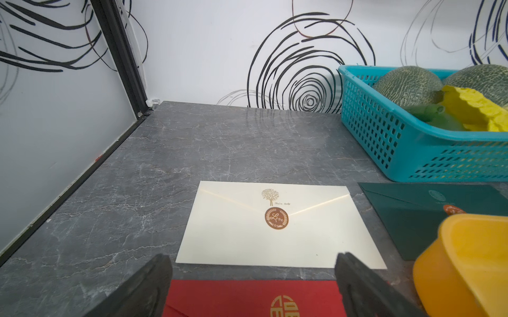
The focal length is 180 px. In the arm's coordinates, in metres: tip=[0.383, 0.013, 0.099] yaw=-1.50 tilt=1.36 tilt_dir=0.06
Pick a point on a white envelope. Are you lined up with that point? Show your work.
White envelope: at (274, 233)
Where the gripper would land if lowered vertically: (244, 312)
Offset right in the picture ≈ 0.033 m
Offset up in the picture ≈ 0.070 m
Picture right, in the arm's axes = (cos(yaw), sin(yaw)) = (cos(-1.50), sin(-1.50)) = (0.071, -0.997)
Picture up, in the arm's axes = (-sin(yaw), cos(yaw)) = (0.997, 0.071)
Move = offset right × picture right + offset up × picture up = 0.033 × (0.071, -0.997) + 0.070 × (0.997, 0.071) = (0.072, -0.028) m
Goal = tip + move = (0.383, 0.013) + (0.072, -0.028) = (0.455, -0.015) m
Distance to move = √(0.072² + (-0.028)²) = 0.077 m
Lined up (within 0.02 m)? 0.077 ≥ 0.02, so no
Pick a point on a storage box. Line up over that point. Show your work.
Storage box: at (453, 260)
Where the gripper would land if lowered vertically: (244, 312)
Offset right in the picture ≈ 0.156 m
Offset up in the picture ≈ 0.017 m
Picture right, in the arm's axes = (cos(yaw), sin(yaw)) = (cos(-1.50), sin(-1.50)) = (0.071, -0.997)
Picture up, in the arm's axes = (-sin(yaw), cos(yaw)) = (0.997, 0.071)
Move = offset right × picture right + offset up × picture up = 0.156 × (0.071, -0.997) + 0.017 × (0.997, 0.071) = (0.028, -0.154) m
Goal = tip + move = (0.383, 0.013) + (0.028, -0.154) = (0.411, -0.141) m
Distance to move = √(0.028² + (-0.154)²) = 0.157 m
Lined up to begin with (within 0.02 m)? 0.157 ≥ 0.02, so no
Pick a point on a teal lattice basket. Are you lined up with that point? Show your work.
Teal lattice basket: at (398, 153)
Where the gripper would land if lowered vertically: (244, 312)
Offset right in the picture ≈ 0.211 m
Offset up in the picture ≈ 0.159 m
Picture right, in the arm's axes = (cos(yaw), sin(yaw)) = (cos(-1.50), sin(-1.50)) = (0.071, -0.997)
Picture up, in the arm's axes = (-sin(yaw), cos(yaw)) = (0.997, 0.071)
Move = offset right × picture right + offset up × picture up = 0.211 × (0.071, -0.997) + 0.159 × (0.997, 0.071) = (0.174, -0.199) m
Goal = tip + move = (0.383, 0.013) + (0.174, -0.199) = (0.557, -0.186) m
Distance to move = √(0.174² + (-0.199)²) = 0.264 m
Lined up (within 0.02 m)? 0.264 ≥ 0.02, so no
